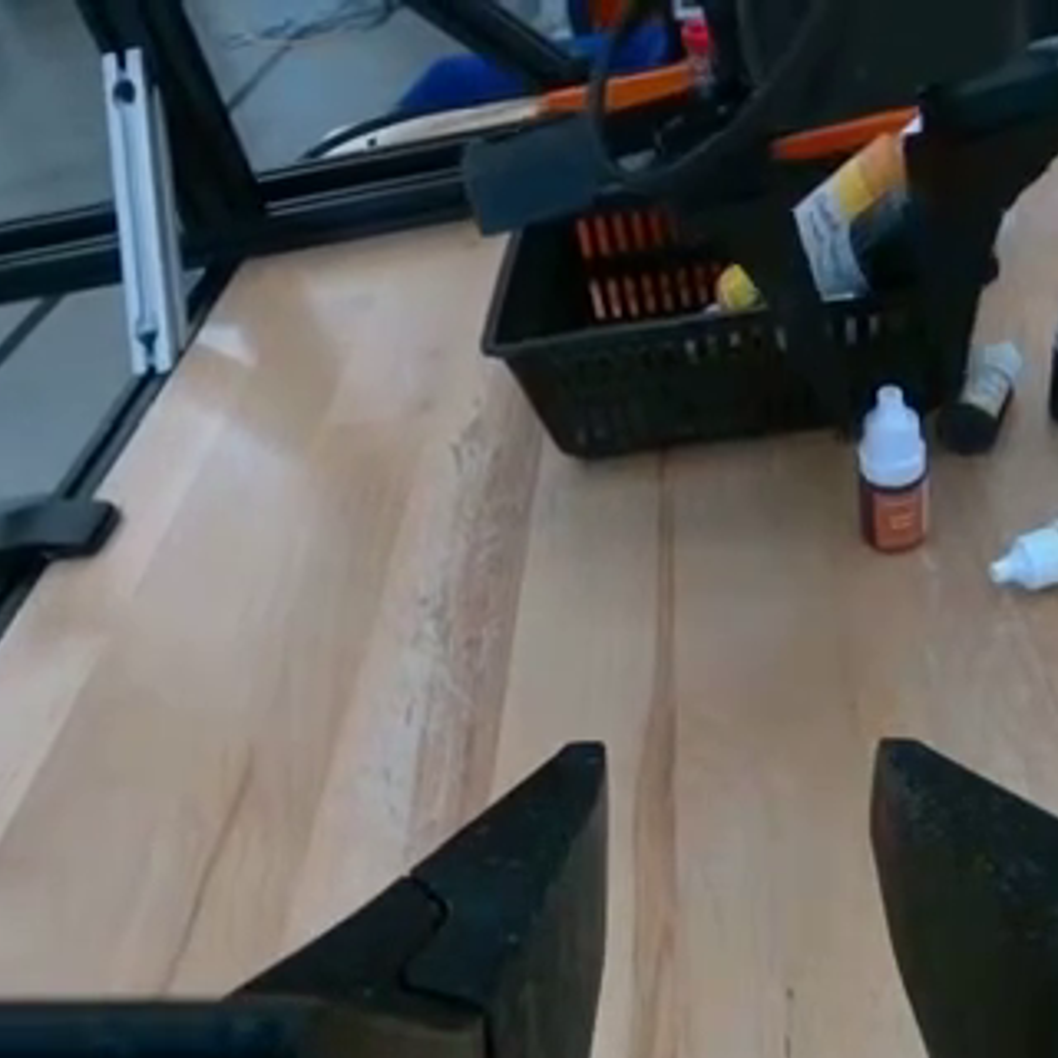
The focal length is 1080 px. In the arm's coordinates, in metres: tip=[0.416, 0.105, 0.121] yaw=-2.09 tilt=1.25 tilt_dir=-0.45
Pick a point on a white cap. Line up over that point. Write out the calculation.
White cap: at (887, 451)
Where the gripper would land: below the picture
Gap right in the picture ≈ 0.042 m
Gap up in the picture ≈ 0.178 m
Picture right, in the arm's axes = (cos(yaw), sin(yaw)) = (cos(-2.09), sin(-2.09)) = (-0.496, -0.868)
Picture up, in the arm's axes = (-sin(yaw), cos(yaw)) = (0.868, -0.496)
Move = gap right × picture right + gap up × picture up = 0.042 × (-0.496, -0.868) + 0.178 × (0.868, -0.496) = (0.134, -0.125) m
New position = tip + move = (0.416, 0.105) + (0.134, -0.125) = (0.550, -0.020) m
Length of the move = √(0.134² + (-0.125)²) = 0.183 m
Lined up before the move (within 0.02 m)? 0.183 ≥ 0.02, so no
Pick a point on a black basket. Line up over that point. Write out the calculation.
Black basket: at (646, 368)
Where the gripper would land: below the picture
Gap right in the picture ≈ -0.022 m
Gap up in the picture ≈ 0.236 m
Picture right, in the arm's axes = (cos(yaw), sin(yaw)) = (cos(-2.09), sin(-2.09)) = (-0.496, -0.868)
Picture up, in the arm's axes = (-sin(yaw), cos(yaw)) = (0.868, -0.496)
Move = gap right × picture right + gap up × picture up = -0.022 × (-0.496, -0.868) + 0.236 × (0.868, -0.496) = (0.216, -0.098) m
New position = tip + move = (0.416, 0.105) + (0.216, -0.098) = (0.632, 0.007) m
Length of the move = √(0.216² + (-0.098)²) = 0.237 m
Lined up before the move (within 0.02 m)? 0.237 ≥ 0.02, so no
